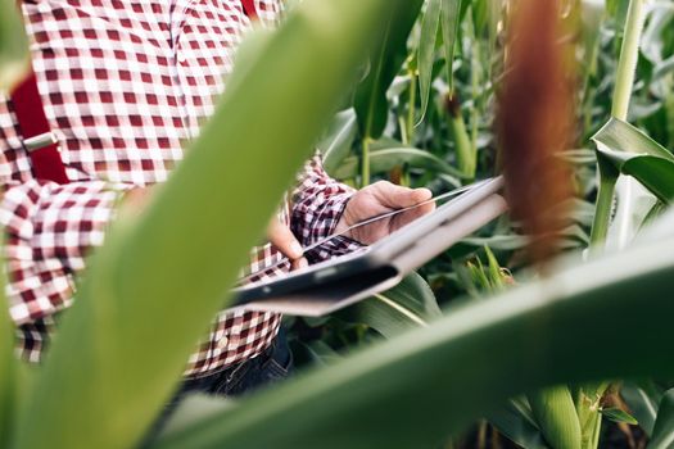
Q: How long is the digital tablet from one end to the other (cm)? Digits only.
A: 21.3
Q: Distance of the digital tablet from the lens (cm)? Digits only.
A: 88.4
